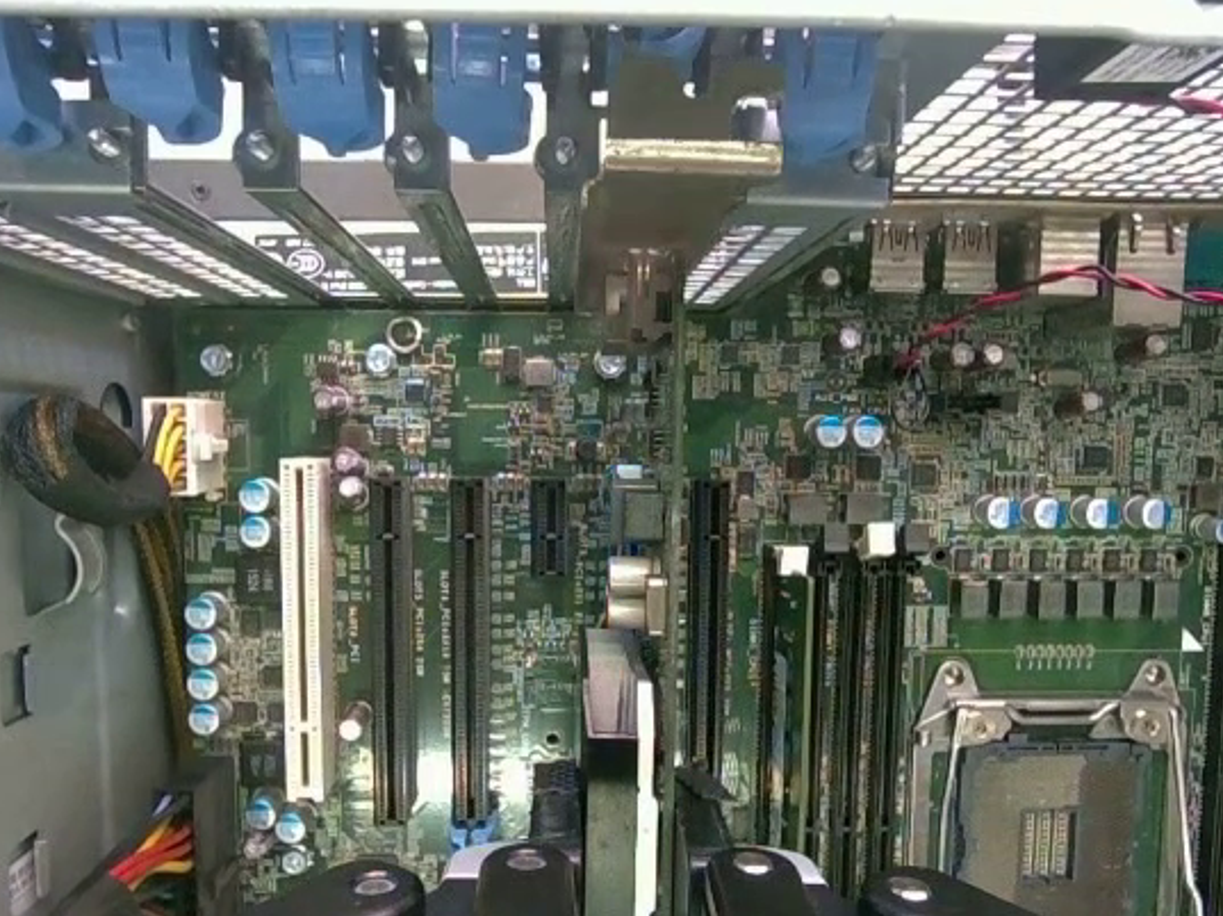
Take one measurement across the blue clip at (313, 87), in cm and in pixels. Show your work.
Actual size ≈ 1.2 cm
Edge pixels: (279, 94), (376, 76)
Apparent size = sqrt((376 - 279)^2 + (94 - 76)^2) = 99 px
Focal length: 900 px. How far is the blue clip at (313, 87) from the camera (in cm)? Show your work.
Depth = focal length * actual size / apparent size = 900 * 1.2 / 99 = 10.9 cm
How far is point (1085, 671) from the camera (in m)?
0.240
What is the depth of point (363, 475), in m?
0.227
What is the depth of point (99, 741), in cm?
20.4
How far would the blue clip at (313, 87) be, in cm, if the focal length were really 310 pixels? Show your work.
Depth = focal length * actual size / apparent size = 310 * 1.2 / 99 = 3.8 cm
